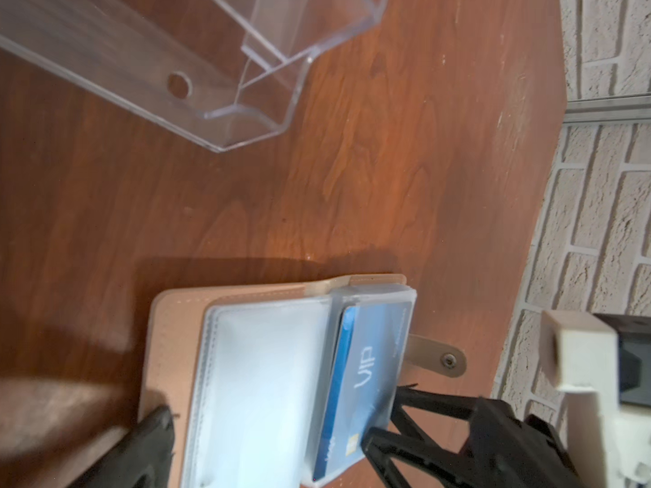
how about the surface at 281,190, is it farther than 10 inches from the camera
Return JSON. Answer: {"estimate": false}
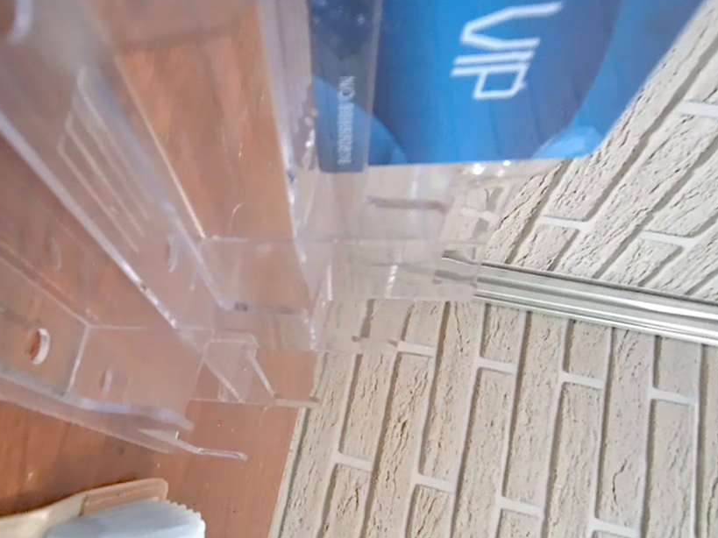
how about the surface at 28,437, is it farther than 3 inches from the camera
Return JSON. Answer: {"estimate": true}
